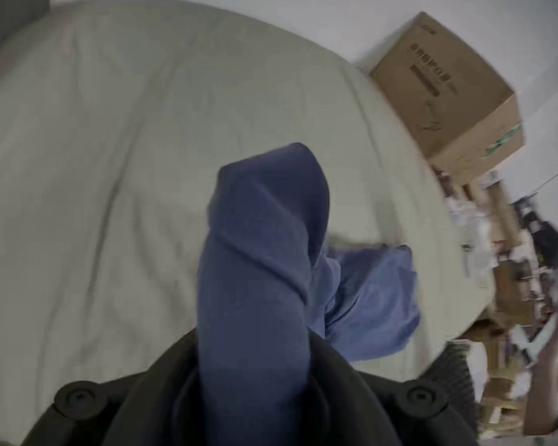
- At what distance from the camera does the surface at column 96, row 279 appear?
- Estimated at 162 mm.
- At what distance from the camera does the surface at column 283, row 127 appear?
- Estimated at 376 mm.
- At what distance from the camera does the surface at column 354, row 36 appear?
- Estimated at 773 mm.
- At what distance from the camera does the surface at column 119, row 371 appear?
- Estimated at 142 mm.
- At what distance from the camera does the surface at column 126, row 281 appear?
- Estimated at 178 mm.
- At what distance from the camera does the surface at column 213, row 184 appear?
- Estimated at 264 mm.
